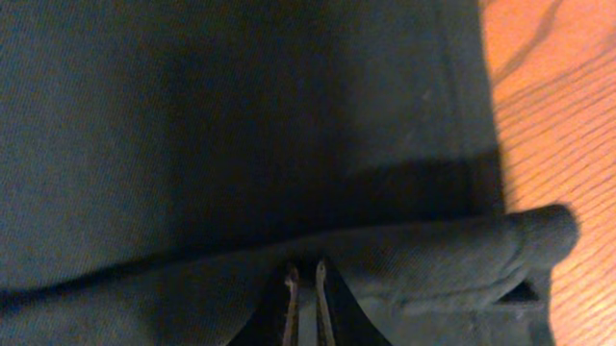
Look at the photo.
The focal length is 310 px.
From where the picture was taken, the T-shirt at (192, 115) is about 10 centimetres away.
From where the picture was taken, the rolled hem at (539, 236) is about 11 centimetres away.
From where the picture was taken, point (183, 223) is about 11 centimetres away.
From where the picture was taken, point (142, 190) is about 10 centimetres away.
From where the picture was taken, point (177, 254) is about 11 centimetres away.
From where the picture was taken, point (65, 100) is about 10 centimetres away.
